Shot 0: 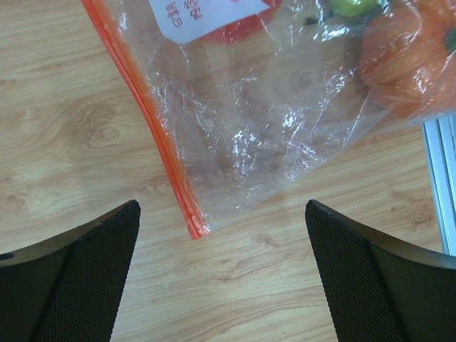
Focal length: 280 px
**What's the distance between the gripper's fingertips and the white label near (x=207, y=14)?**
Approximately 9.9 centimetres.

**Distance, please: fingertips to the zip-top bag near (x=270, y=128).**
Approximately 8.5 centimetres.

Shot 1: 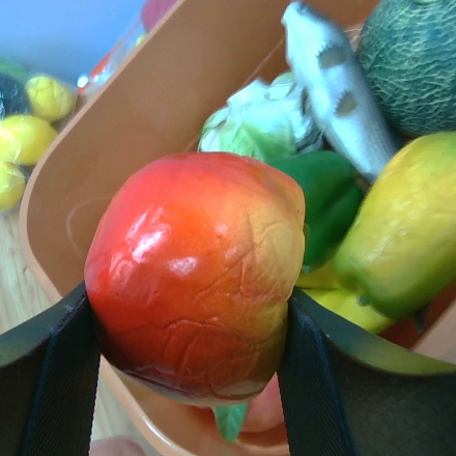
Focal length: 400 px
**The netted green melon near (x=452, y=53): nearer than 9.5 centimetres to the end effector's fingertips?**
No.

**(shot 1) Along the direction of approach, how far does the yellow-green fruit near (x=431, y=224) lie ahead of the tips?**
Approximately 3.9 centimetres.

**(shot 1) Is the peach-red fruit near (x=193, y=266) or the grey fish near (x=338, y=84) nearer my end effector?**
The peach-red fruit.

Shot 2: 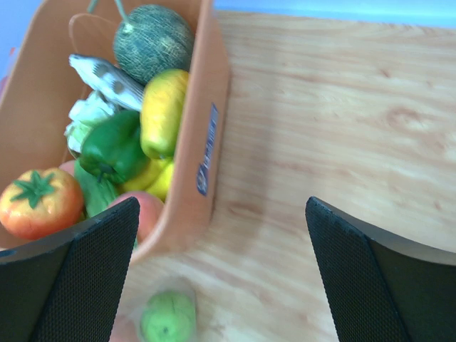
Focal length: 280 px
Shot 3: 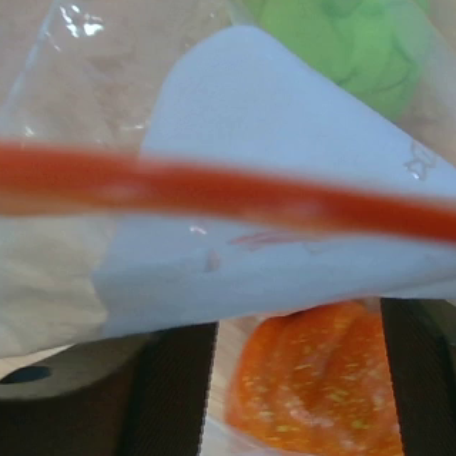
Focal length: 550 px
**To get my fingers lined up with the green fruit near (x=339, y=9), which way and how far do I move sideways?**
Right: 1.4 centimetres.

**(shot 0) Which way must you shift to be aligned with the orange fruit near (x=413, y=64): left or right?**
Right.

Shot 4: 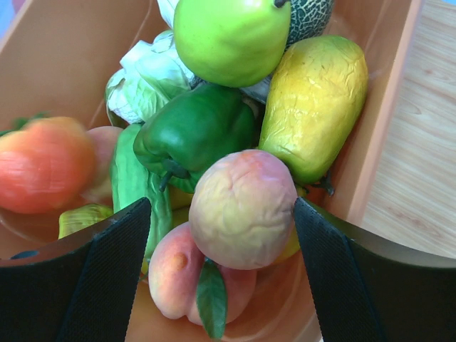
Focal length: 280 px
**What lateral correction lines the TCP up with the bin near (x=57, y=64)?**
Left: 15.0 centimetres.

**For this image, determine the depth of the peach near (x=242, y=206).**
Approximately 13.9 centimetres.

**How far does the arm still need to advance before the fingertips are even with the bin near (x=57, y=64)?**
Approximately 15.0 centimetres.

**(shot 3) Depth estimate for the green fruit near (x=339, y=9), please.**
Approximately 20.3 centimetres.

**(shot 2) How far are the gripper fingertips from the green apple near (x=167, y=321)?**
Approximately 23.6 centimetres.

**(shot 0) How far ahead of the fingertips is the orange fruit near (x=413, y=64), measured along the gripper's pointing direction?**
Approximately 6.6 centimetres.

